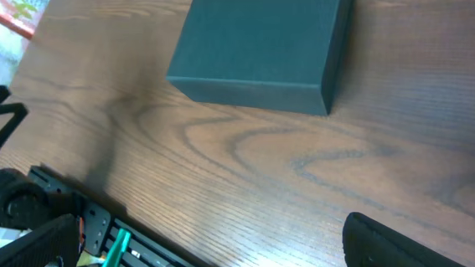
[request] Is the box at (262, 40) less than 52 cm from where the fingers end? Answer yes or no.
[reply] yes
